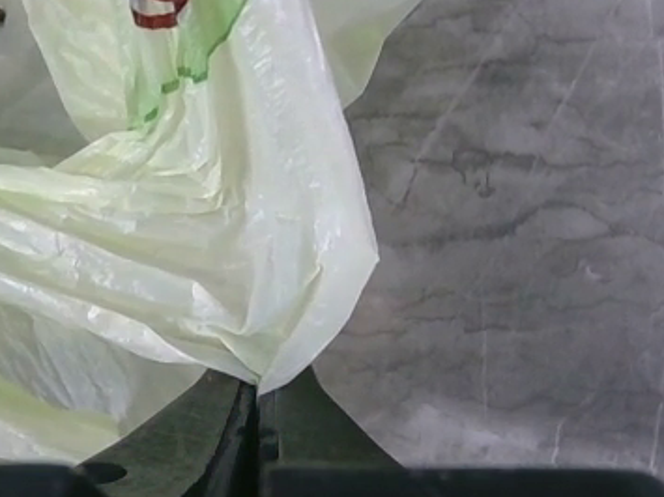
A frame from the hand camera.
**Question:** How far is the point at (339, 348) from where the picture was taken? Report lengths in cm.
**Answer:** approx. 20.3 cm

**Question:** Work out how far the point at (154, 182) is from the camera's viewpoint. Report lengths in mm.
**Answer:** approx. 128 mm

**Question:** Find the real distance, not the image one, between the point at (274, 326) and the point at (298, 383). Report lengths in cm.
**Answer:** approx. 1.2 cm

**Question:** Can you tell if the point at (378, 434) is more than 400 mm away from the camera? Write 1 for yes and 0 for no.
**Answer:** 0

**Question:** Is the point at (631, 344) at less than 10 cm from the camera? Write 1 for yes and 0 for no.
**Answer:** 0

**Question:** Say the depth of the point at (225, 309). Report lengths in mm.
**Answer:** approx. 122 mm

